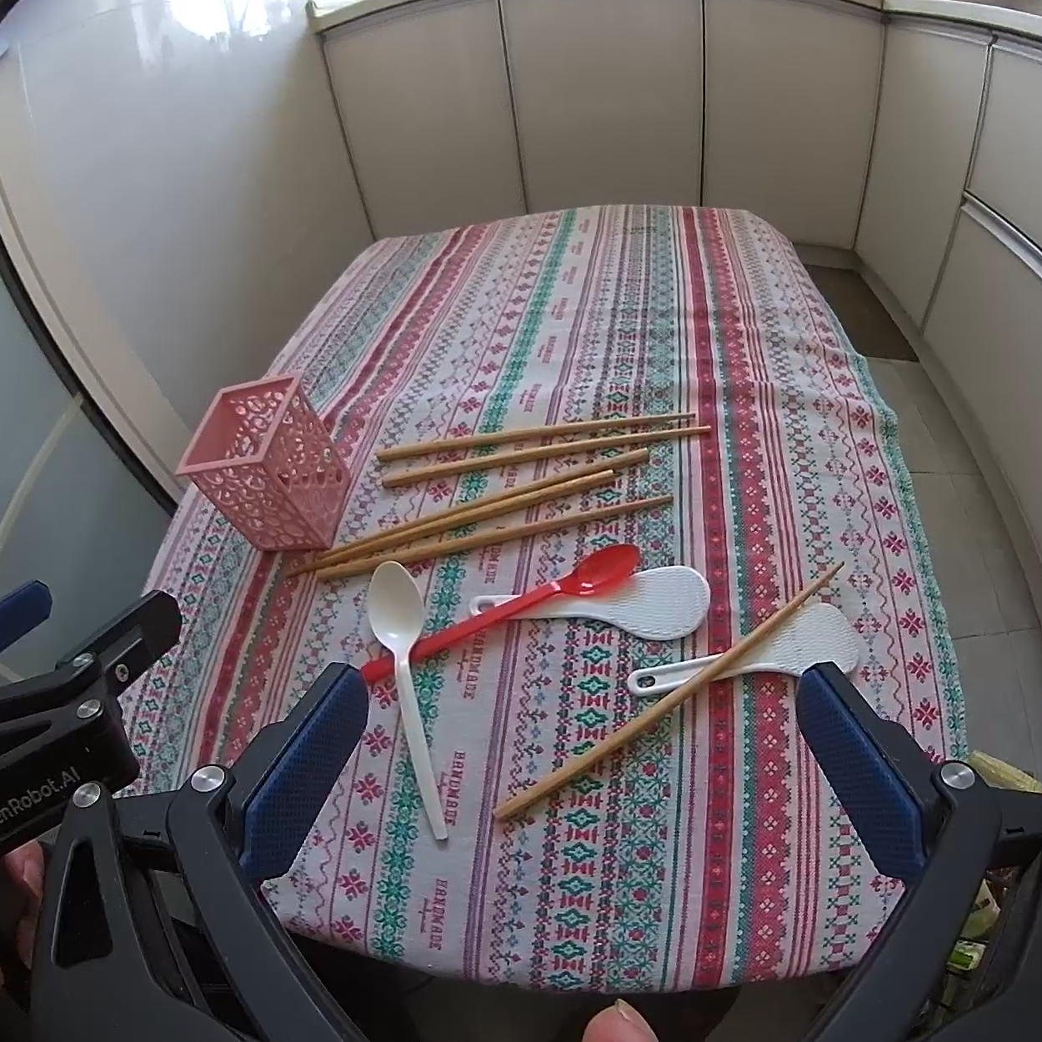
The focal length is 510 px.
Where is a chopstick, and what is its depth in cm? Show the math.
Location: (695, 430)
Endpoints: (382, 480), (701, 426)
Apparent span = sqrt((701 - 382)^2 + (480 - 426)^2) = 324 px
Physical span: about 23.9 cm
Depth = focal length * physical span / apparent span = 510 * 23.9 / 324 = 37.6 cm
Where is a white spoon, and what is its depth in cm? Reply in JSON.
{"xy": [394, 596], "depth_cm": 29.0}
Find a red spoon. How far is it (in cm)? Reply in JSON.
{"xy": [603, 569], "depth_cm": 30.1}
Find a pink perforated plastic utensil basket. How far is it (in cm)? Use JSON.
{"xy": [260, 457], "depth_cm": 24.3}
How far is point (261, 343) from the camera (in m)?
0.734
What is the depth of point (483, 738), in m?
0.254
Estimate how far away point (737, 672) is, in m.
0.261
